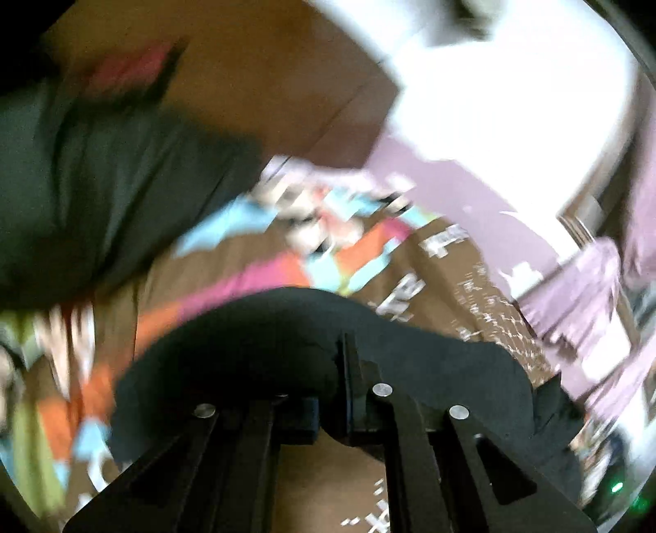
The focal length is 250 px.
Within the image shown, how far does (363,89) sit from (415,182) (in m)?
0.50

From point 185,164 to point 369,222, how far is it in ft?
1.43

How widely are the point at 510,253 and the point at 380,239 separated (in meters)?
0.71

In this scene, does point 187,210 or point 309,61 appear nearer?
point 187,210

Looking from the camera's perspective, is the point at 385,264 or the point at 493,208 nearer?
the point at 385,264

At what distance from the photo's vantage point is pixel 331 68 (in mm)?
521

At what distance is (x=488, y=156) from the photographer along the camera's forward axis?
810mm

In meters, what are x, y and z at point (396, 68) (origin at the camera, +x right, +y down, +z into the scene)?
(0.265, -0.822, 0.715)

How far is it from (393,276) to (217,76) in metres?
0.56

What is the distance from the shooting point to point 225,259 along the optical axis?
0.975 feet

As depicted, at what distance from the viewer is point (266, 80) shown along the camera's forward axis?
430mm

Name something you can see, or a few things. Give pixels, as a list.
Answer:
- wall (492,82)
- dark garment (287,328)
- bedspread (287,263)

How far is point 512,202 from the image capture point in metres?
0.81

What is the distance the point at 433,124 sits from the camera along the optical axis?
2.949 feet

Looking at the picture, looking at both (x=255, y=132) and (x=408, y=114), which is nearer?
(x=255, y=132)

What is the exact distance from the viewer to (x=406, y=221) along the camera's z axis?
72.5cm

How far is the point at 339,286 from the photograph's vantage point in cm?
41.0

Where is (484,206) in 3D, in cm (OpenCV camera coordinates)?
(65.1, -29.6, 89.1)
